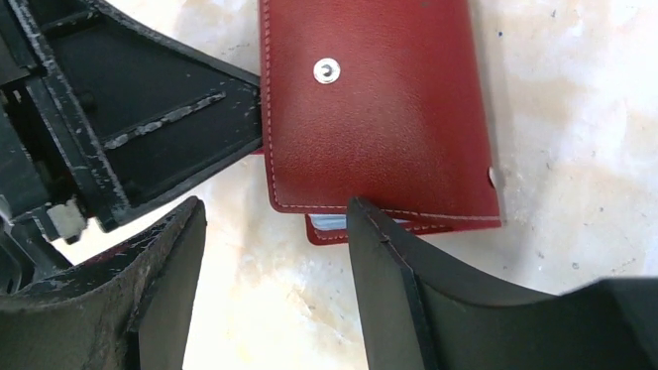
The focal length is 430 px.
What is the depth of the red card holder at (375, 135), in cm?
14.4
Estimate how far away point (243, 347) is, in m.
0.192
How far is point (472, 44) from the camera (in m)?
0.143
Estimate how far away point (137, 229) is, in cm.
24.2
